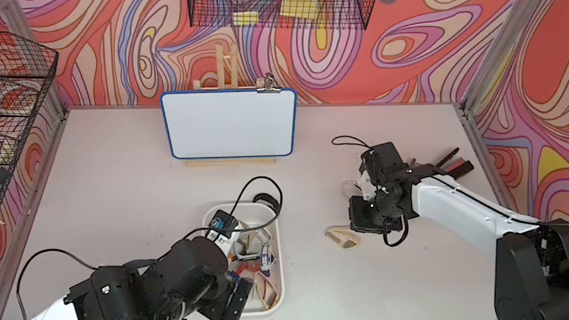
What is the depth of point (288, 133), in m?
1.007
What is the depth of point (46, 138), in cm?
121.1
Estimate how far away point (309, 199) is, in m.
1.021
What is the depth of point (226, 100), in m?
0.937
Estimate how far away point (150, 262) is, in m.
0.517
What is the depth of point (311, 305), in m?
0.895
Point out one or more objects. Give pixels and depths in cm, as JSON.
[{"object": "white board blue rim", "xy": [213, 123], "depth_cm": 98.5}]
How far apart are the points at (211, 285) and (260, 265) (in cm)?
37.9
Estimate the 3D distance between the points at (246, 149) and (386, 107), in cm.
47.1
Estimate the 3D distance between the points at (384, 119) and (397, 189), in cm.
59.7
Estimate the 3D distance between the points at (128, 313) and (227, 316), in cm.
19.1
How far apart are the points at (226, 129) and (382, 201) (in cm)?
39.6
